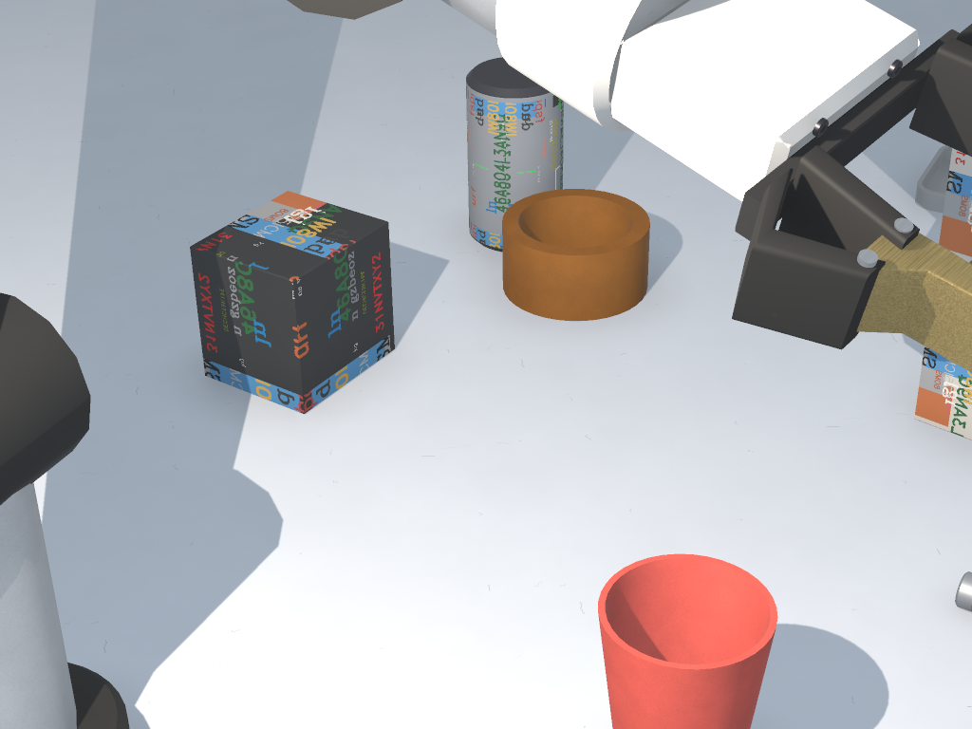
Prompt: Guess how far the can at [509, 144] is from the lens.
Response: ~114.1 centimeters

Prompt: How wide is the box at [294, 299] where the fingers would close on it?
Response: ~11.9 centimeters

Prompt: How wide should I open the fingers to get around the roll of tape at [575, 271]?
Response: ~9.5 centimeters

